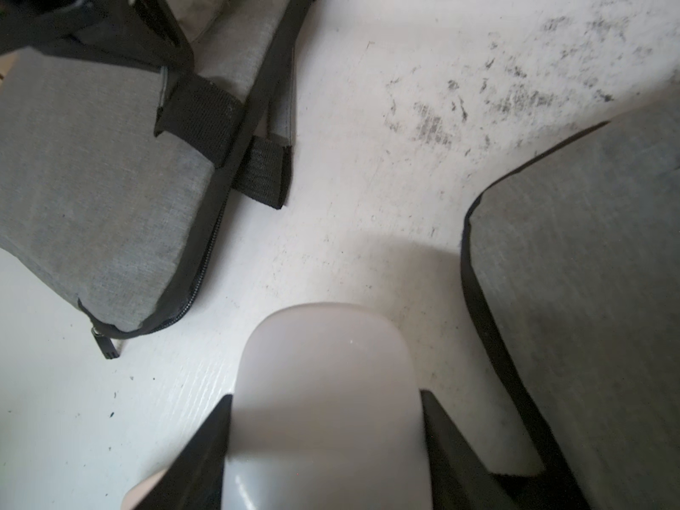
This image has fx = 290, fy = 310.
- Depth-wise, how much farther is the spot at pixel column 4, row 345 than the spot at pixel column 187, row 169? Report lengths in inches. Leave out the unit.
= 2.7
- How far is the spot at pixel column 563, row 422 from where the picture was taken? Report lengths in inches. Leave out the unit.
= 4.6
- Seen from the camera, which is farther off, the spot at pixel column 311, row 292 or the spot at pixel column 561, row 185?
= spot at pixel column 311, row 292
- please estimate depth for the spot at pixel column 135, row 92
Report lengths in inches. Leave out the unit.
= 7.5
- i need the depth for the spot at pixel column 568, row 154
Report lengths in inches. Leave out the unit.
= 5.3
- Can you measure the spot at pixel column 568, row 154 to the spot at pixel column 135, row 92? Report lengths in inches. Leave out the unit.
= 10.2
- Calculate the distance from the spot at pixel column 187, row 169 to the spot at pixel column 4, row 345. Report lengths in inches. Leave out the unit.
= 9.9
